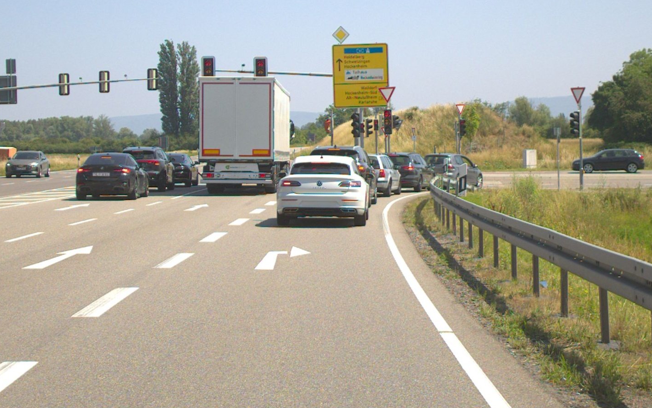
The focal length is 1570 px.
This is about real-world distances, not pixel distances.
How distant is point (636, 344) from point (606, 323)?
1586 millimetres

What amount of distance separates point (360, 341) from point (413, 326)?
109 centimetres

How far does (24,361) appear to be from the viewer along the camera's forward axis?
11.3m

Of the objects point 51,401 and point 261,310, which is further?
point 261,310

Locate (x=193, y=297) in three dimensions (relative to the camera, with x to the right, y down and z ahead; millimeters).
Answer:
(-1374, 964, 16273)

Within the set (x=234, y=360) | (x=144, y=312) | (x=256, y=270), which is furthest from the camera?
(x=256, y=270)

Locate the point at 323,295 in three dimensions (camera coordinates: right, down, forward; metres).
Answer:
(-0.03, 0.95, 16.54)

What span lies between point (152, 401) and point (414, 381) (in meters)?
1.82

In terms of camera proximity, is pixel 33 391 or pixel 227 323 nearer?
pixel 33 391

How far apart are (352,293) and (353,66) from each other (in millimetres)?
58218

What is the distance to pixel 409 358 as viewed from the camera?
11597mm

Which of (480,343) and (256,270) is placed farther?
(256,270)

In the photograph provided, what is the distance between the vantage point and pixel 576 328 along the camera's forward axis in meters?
13.3

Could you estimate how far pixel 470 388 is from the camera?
10.1 metres

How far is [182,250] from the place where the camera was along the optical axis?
23.6 meters

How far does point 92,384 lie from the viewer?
10231 millimetres

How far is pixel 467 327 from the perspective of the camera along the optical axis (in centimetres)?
1367

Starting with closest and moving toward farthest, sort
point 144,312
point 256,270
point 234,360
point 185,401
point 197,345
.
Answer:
point 185,401
point 234,360
point 197,345
point 144,312
point 256,270

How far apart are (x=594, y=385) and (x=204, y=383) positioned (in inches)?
100

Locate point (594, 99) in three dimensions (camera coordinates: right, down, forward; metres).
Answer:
(11.69, -4.52, 68.46)

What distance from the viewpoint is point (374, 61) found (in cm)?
7442

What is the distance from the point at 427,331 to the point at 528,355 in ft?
5.28

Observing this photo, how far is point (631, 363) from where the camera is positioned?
1101cm
